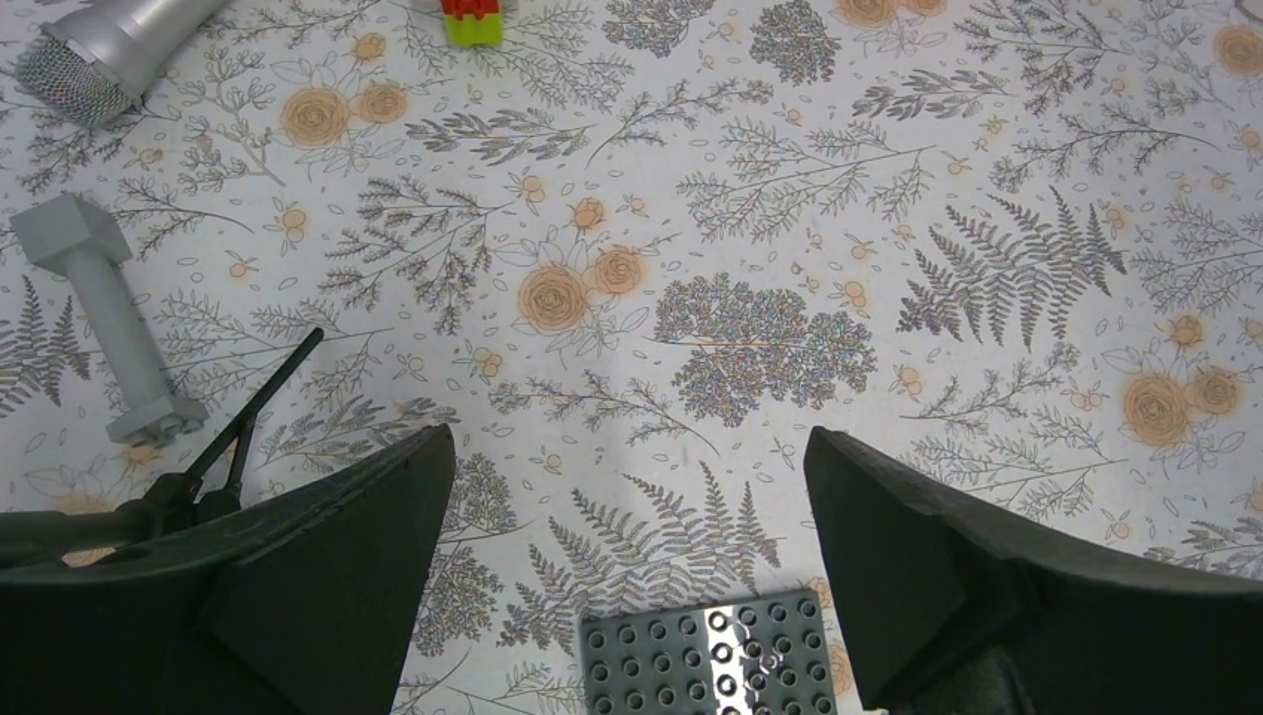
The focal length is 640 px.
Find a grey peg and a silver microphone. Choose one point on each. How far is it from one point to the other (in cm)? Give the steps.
Grey peg: pixel (67, 231), depth ~ 32.8 cm
Silver microphone: pixel (90, 63), depth ~ 33.5 cm
Gap across the image ~ 9.1 cm
Depth gap = 33.5 - 32.8 = 0.7 cm
Straight-line distance = sqrt(gap across the image**2 + depth gap**2) = sqrt(9.1**2 + 0.7**2) = 9.1 cm
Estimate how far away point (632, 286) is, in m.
0.375
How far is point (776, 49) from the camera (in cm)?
41.0
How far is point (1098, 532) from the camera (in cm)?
36.6
